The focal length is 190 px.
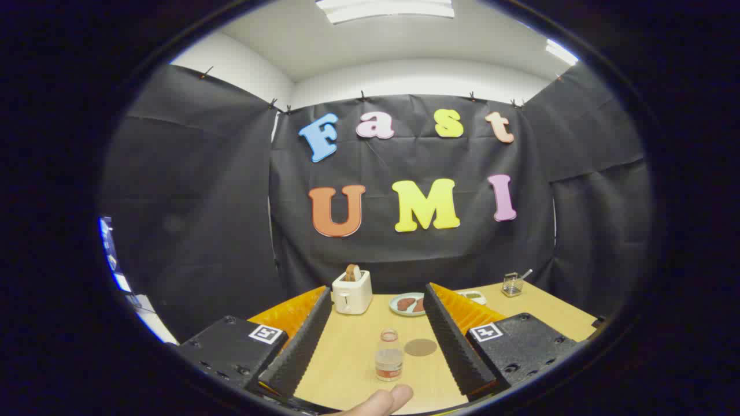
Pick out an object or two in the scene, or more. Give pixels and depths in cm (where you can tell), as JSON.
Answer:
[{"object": "white toaster", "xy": [352, 292], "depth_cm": 65.7}, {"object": "small clear bottle", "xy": [388, 355]}, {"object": "round brown coaster", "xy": [420, 347], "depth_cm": 40.3}, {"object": "small glass cup", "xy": [511, 283]}, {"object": "wooden table", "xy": [347, 358]}, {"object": "plate", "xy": [393, 306], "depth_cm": 66.7}]

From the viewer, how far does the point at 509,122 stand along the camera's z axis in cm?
93.9

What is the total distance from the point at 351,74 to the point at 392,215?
1.466 metres

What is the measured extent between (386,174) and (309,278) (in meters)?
0.815

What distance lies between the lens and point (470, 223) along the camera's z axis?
91.6 centimetres

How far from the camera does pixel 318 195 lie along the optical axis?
102.9 cm

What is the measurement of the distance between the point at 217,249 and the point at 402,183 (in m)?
1.027

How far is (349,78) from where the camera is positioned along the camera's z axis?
118.4 centimetres

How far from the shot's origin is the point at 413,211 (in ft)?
3.160

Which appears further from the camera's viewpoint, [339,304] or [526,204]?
[526,204]

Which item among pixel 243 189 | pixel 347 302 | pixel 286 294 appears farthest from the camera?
pixel 286 294

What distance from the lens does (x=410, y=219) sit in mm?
957

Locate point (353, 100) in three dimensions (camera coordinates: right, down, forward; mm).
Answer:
(-157, -909, 1075)

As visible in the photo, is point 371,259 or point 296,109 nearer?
point 371,259

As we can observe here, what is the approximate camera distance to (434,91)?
106.8 centimetres

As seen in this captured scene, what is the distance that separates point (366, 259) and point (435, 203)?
49.0cm

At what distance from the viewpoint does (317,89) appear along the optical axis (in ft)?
3.960

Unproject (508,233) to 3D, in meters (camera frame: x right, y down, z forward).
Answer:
(0.752, 0.119, 0.886)
